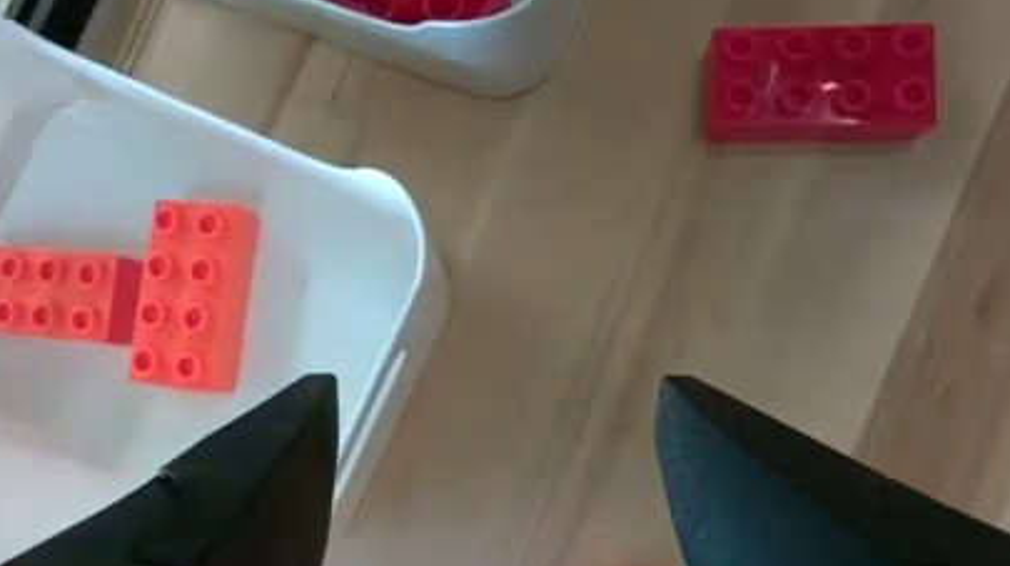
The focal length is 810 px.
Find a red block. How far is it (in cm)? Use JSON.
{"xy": [811, 83], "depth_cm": 24.2}
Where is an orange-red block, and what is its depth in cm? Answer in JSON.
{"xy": [195, 285], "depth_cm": 26.9}
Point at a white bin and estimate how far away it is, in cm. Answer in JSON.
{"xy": [1, 432], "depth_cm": 29.6}
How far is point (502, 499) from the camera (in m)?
0.265
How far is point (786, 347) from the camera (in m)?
0.252
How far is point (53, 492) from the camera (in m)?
0.281
